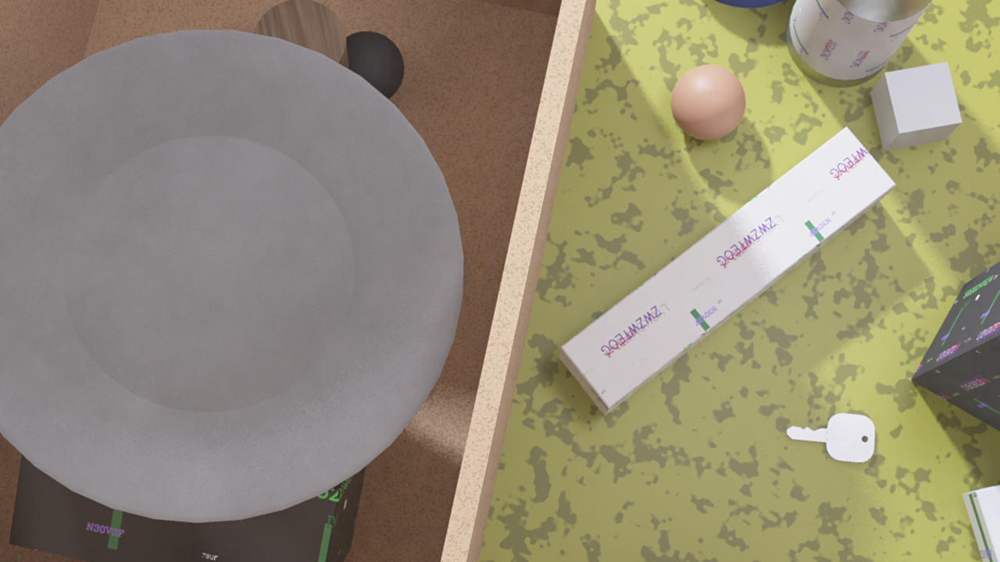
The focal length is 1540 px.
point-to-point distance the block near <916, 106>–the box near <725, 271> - 146 mm.
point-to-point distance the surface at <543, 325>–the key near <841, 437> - 179 mm.
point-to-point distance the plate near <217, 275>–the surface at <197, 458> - 85 mm.
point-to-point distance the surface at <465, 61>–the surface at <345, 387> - 270 mm.
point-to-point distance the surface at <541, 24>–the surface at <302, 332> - 294 mm.
